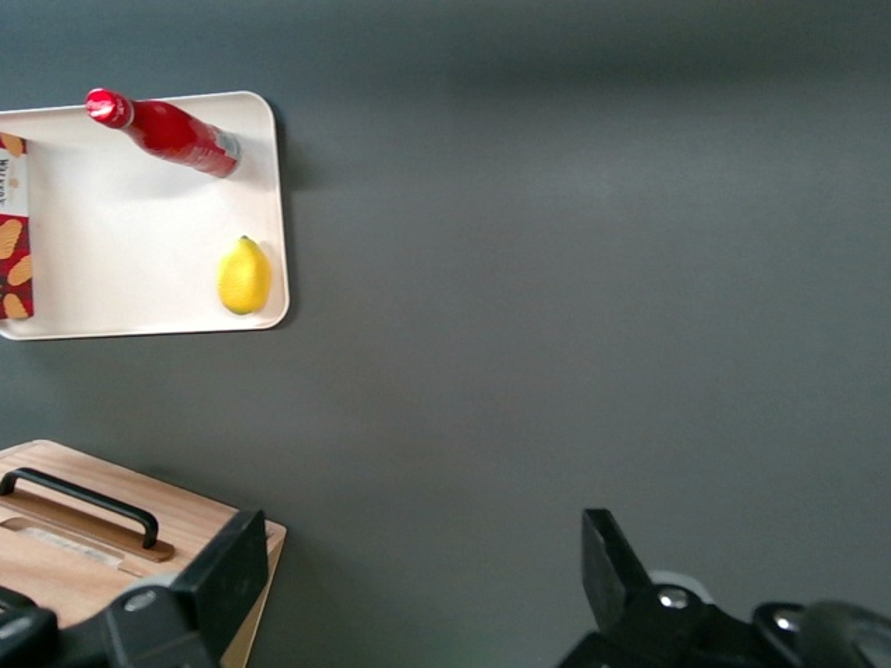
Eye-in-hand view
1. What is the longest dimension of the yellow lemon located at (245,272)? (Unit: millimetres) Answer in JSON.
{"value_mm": 87}
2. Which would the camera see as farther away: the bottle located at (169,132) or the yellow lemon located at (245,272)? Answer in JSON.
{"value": "yellow lemon"}
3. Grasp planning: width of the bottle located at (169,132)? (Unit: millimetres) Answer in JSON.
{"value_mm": 49}
